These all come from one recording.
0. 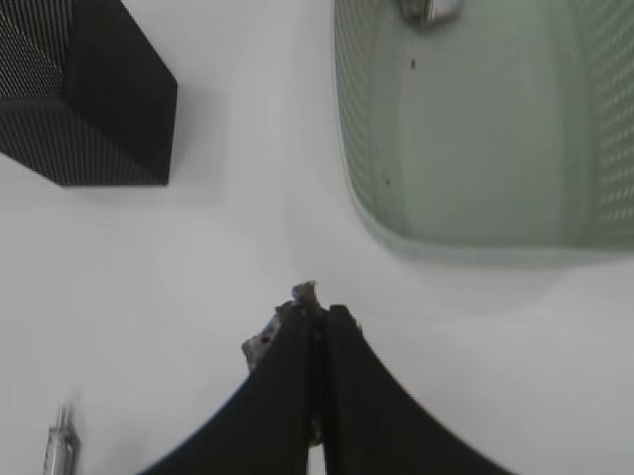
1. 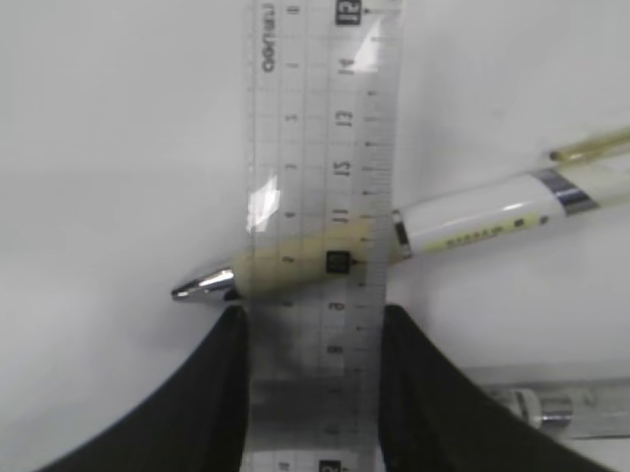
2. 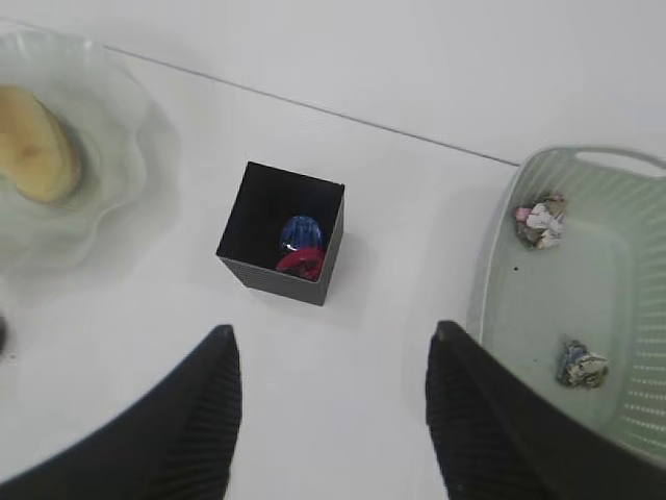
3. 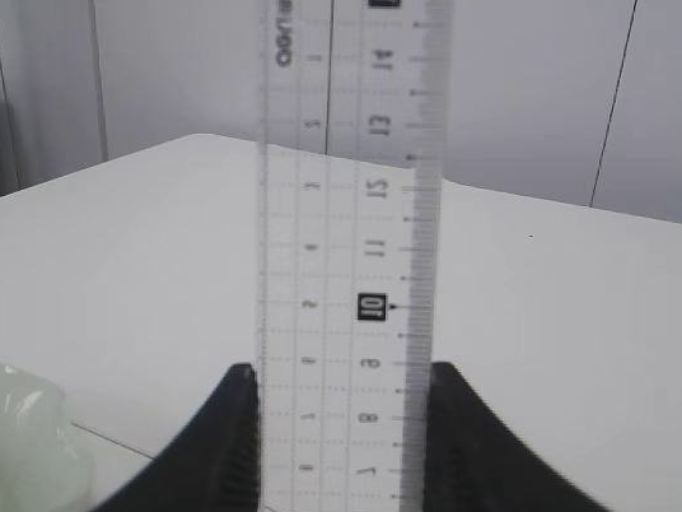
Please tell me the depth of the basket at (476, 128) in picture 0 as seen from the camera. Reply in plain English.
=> The camera is separated from the basket at (476, 128) in picture 0 by 0.29 metres.
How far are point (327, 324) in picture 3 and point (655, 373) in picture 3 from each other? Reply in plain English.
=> The real-world distance between point (327, 324) in picture 3 and point (655, 373) in picture 3 is approximately 0.42 metres.
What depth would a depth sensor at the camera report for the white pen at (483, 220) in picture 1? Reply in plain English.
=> Judging by eye, the white pen at (483, 220) in picture 1 is 0.10 metres from the camera.
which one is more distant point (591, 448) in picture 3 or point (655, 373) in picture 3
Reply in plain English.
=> Of point (591, 448) in picture 3 and point (655, 373) in picture 3, the one farther from the camera is point (655, 373) in picture 3.
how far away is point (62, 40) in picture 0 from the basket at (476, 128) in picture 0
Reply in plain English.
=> The direct distance between the basket at (476, 128) in picture 0 and point (62, 40) in picture 0 works out to 0.24 metres.
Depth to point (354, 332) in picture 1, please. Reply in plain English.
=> From the lens, point (354, 332) in picture 1 is about 0.10 metres away.
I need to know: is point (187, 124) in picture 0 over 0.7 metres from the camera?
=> No.
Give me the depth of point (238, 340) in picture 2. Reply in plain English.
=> Point (238, 340) in picture 2 has a depth from the camera of 0.43 metres.
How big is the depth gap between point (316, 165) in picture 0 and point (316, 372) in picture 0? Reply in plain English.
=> The additional distance from the camera to point (316, 165) in picture 0, beyond point (316, 372) in picture 0, is 0.19 metres.
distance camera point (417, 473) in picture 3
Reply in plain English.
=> In camera coordinates, point (417, 473) in picture 3 has a depth of 0.10 metres.
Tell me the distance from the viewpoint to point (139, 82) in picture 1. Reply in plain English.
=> The distance from the camera to point (139, 82) in picture 1 comes out to 0.11 metres.
